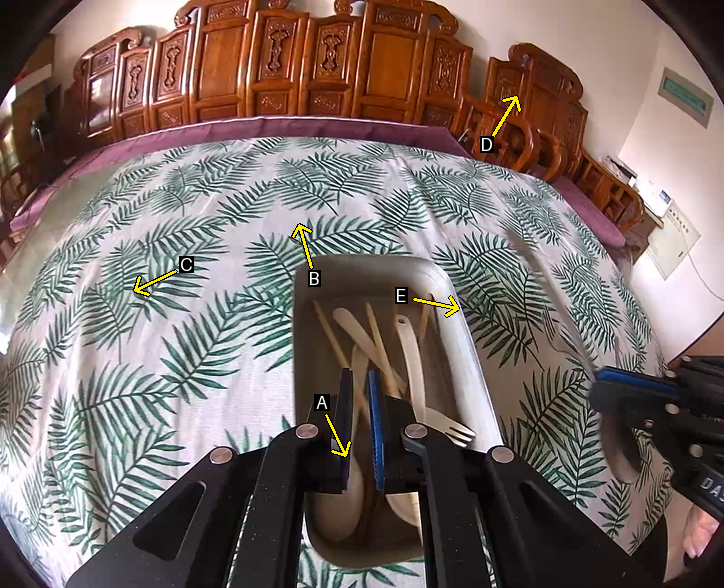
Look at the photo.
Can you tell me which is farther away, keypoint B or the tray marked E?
keypoint B

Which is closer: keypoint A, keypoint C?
keypoint A

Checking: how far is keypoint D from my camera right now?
88.1 centimetres

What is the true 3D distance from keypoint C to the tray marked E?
30.9 centimetres

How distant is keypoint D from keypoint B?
133.5 centimetres

